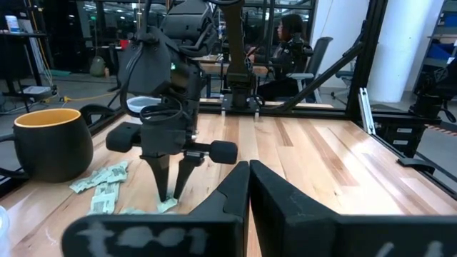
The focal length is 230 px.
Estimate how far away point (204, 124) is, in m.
0.677
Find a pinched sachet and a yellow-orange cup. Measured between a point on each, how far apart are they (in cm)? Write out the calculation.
Pinched sachet: at (168, 204), depth ≈ 35.0 cm
Yellow-orange cup: at (52, 143), depth ≈ 35.2 cm
Difference across the image ≈ 20.1 cm
Depth difference = 35.2 - 35.0 = 0.2 cm
Straight-line distance = sqrt(difference across the image^2 + depth difference^2) = sqrt(20.1^2 + 0.2^2) = 20.1 cm
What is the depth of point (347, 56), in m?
0.715
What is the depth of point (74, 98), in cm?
328.6
